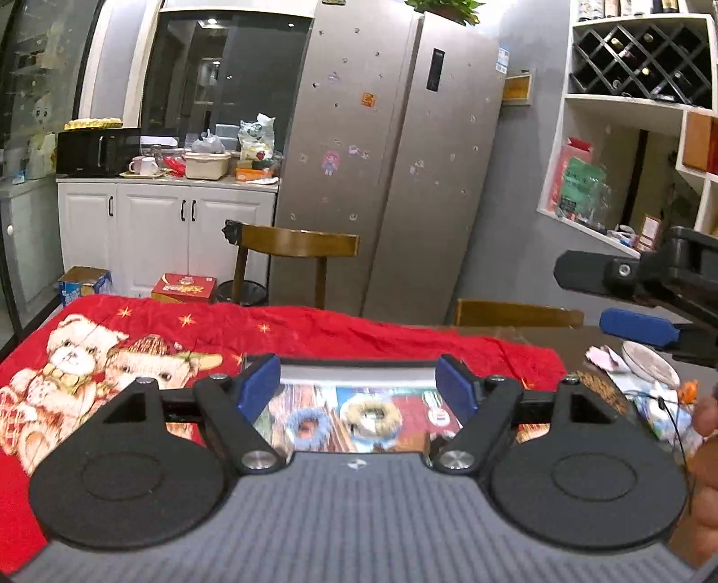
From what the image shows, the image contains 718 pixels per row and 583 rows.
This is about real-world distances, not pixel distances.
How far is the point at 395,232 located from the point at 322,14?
3.392ft

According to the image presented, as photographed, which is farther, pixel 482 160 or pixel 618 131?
pixel 482 160

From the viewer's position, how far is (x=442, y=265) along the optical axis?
164.2 centimetres

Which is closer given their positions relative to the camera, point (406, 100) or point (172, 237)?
point (406, 100)

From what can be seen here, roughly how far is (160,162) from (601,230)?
2.174 metres

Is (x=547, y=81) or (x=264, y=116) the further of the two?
(x=264, y=116)

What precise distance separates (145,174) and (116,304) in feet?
4.647

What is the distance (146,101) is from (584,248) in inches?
101.21

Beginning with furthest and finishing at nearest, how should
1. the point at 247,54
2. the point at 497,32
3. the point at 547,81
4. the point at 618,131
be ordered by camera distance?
the point at 247,54, the point at 497,32, the point at 547,81, the point at 618,131

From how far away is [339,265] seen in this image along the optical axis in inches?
59.89

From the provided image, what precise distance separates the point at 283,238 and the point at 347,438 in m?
0.835

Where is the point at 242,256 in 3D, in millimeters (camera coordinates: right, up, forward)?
(-421, 96, 1159)

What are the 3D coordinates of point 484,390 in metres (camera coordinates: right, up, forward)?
(0.042, -0.036, 0.103)

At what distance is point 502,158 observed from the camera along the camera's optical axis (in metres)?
1.479

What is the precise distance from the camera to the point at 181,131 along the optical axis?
181.4 cm

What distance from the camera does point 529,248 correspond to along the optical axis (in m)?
1.312

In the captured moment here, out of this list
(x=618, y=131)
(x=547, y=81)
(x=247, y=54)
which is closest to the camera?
(x=618, y=131)

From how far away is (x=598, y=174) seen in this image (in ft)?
3.355

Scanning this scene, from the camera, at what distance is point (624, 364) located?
2.061ft

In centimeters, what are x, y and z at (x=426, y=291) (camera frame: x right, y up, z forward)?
(34.2, -4.2, 167.9)

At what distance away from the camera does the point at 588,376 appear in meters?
0.591

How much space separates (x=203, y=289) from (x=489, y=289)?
1.463 metres

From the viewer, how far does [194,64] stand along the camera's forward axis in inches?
65.11
